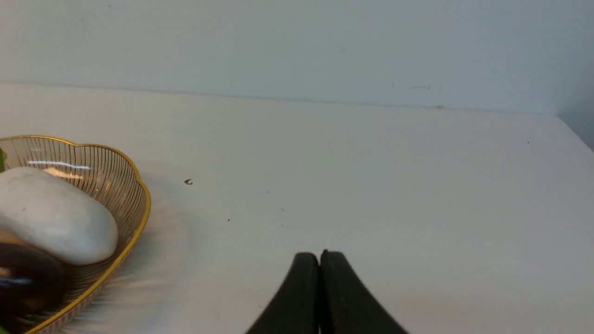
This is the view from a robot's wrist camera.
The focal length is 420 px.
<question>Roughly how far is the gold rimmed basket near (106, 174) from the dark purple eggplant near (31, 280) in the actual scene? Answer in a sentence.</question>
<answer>From the gold rimmed basket near (106, 174) to the dark purple eggplant near (31, 280) it is 0.133 m.</answer>
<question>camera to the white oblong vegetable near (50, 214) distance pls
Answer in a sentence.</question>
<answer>The camera depth at the white oblong vegetable near (50, 214) is 0.291 m.</answer>
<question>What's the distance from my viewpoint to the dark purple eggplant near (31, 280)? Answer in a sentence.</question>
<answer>The estimated depth of the dark purple eggplant near (31, 280) from the camera is 0.259 m.</answer>
